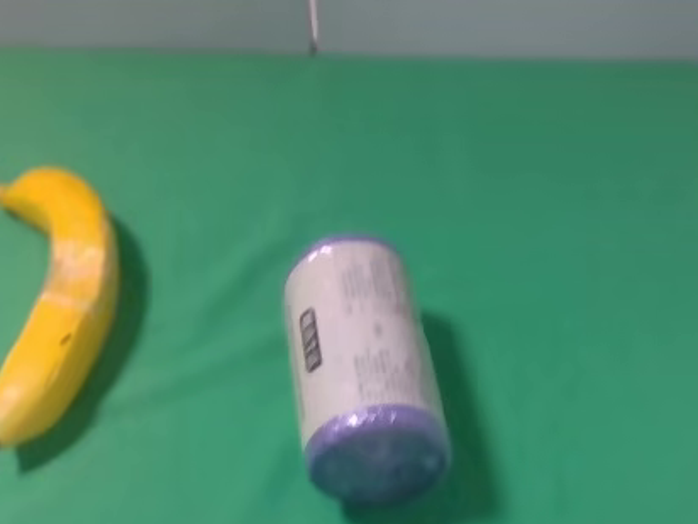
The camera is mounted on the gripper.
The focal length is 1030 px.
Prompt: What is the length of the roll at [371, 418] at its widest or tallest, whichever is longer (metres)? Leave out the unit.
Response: 0.129

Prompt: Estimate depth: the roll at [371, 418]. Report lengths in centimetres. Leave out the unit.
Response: 41.6

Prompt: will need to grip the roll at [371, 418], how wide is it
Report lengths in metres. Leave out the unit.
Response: 0.060

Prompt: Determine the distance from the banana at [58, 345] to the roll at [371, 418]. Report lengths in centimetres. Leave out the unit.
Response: 16.7

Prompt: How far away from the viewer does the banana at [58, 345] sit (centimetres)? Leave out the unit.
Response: 48.7

